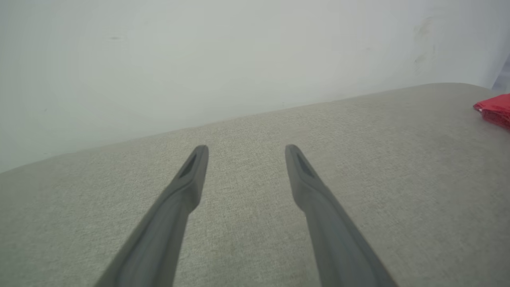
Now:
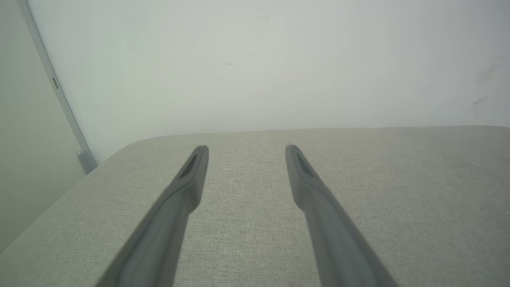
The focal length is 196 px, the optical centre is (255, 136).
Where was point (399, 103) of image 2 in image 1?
[343, 71]
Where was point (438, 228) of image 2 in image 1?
[459, 276]
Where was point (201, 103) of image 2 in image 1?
[88, 103]
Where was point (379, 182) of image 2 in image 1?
[348, 199]
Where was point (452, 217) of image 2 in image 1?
[469, 245]
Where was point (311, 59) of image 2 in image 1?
[233, 22]
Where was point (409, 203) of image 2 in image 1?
[402, 233]
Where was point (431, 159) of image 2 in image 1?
[403, 140]
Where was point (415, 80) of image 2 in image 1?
[357, 42]
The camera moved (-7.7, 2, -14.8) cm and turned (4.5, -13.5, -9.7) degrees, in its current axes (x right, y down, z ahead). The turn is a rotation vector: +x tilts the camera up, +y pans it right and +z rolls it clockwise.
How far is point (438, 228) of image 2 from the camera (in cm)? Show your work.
Same point in image 1: (459, 276)
Lens distortion: too large to triangulate
Depth ≈ 23.1 cm
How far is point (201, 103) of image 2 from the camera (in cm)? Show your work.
Same point in image 1: (88, 103)
Lens distortion: too large to triangulate
Depth ≈ 68.3 cm
